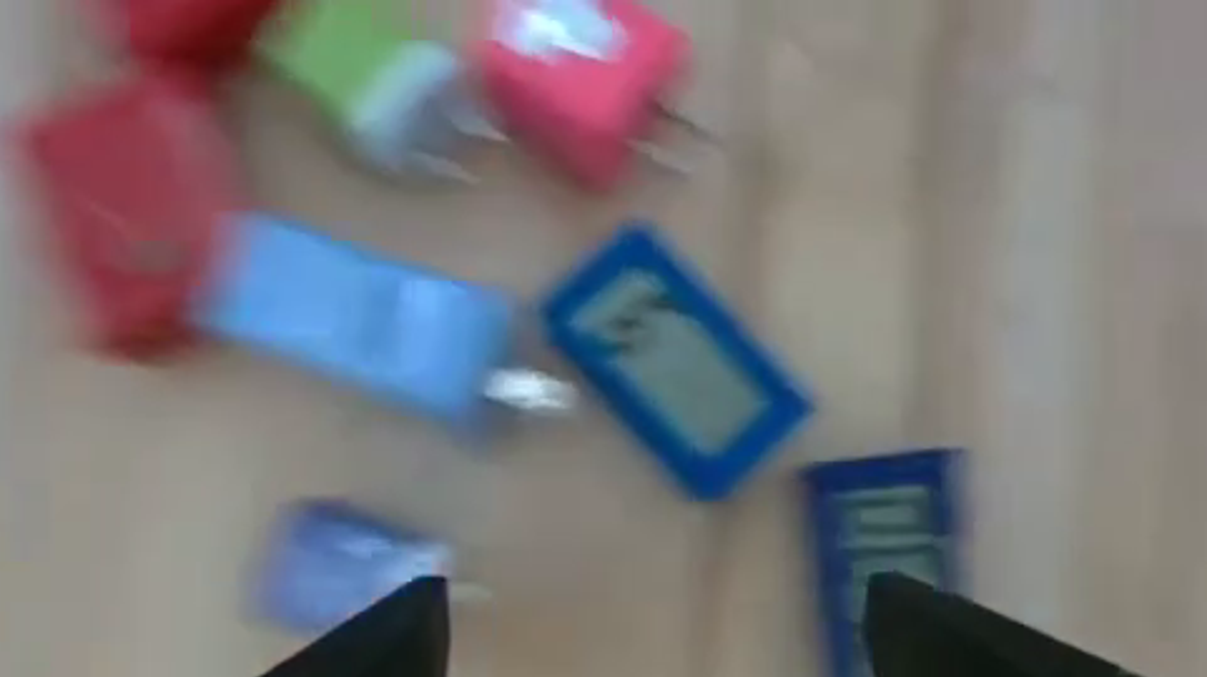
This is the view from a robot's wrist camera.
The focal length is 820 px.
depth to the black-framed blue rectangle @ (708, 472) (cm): 19
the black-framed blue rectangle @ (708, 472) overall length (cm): 6
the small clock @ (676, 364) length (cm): 6
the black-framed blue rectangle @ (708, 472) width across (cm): 4
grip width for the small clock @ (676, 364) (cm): 4
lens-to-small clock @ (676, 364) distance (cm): 19
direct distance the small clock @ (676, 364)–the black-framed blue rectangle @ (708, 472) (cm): 3
